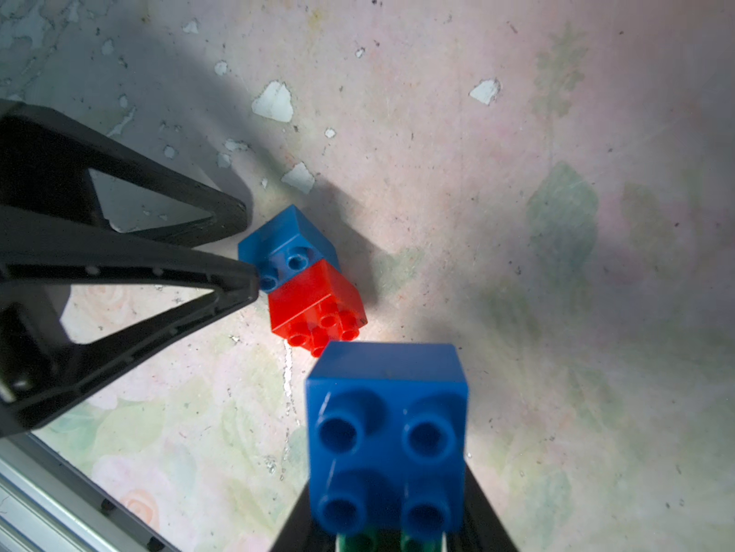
Q: Which one's nearer, the spot at pixel (291,279) or the spot at pixel (138,103)?
A: The spot at pixel (291,279).
Q: For the spot at pixel (198,327) and the spot at pixel (557,445), whose distance to the camera is larger?
A: The spot at pixel (557,445).
Q: Give the 3D distance separating the spot at pixel (420,417) and the spot at pixel (198,327). Answer in cm.
A: 9 centimeters.
Q: How far apart are the spot at pixel (291,279) and the spot at pixel (570,309) in real space, point to point? Answer in cm.
A: 13 centimeters.
Q: Identify the one closer to the camera: the spot at pixel (472,429) or the spot at pixel (420,417).
A: The spot at pixel (420,417).
Q: Along the viewing direction, how far away is the spot at pixel (570,309)? Answer in cm.
A: 14 centimeters.
